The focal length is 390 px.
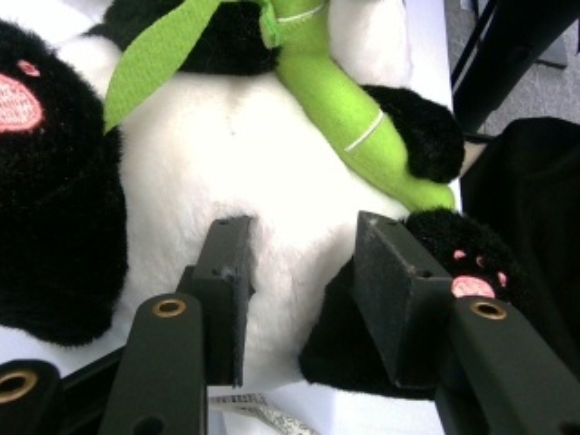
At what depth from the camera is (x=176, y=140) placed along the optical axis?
12.1 cm

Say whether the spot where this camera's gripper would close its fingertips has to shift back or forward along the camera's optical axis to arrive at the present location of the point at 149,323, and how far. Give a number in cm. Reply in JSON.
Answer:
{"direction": "back", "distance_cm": 5.2}

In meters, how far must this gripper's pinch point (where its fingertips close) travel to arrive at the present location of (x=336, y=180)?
0.03

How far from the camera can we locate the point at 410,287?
71 millimetres

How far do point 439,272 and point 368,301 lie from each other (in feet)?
0.07

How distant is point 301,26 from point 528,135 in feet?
1.13

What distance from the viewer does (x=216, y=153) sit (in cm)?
12.1

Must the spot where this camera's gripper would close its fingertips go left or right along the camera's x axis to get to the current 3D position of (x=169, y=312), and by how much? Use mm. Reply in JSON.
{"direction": "left", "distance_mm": 24}

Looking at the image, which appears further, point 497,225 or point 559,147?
point 559,147

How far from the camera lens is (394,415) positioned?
0.610 feet

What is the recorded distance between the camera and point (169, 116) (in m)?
0.12

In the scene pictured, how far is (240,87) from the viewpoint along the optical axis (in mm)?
131

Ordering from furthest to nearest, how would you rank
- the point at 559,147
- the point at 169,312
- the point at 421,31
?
the point at 559,147
the point at 421,31
the point at 169,312

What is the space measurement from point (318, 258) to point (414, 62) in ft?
0.68

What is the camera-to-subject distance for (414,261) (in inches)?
2.96

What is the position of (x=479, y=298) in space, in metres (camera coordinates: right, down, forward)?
(0.033, 0.014, 0.071)

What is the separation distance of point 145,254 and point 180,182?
24 millimetres

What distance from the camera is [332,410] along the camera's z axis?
7.14 inches

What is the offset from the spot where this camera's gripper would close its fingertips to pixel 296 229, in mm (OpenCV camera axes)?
(-1, -4, 4)

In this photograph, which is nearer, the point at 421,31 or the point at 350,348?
the point at 350,348

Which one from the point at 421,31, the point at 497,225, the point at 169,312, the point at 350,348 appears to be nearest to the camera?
the point at 169,312

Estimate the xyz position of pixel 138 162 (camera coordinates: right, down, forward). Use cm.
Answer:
(-4.8, -1.7, 12.1)

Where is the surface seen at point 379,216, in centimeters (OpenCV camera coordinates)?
(2.2, 0.0, 9.6)

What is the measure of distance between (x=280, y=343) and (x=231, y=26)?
10.1cm

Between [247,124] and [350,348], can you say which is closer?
[350,348]

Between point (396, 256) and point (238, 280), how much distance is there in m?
0.03

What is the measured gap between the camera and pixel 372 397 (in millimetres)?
187
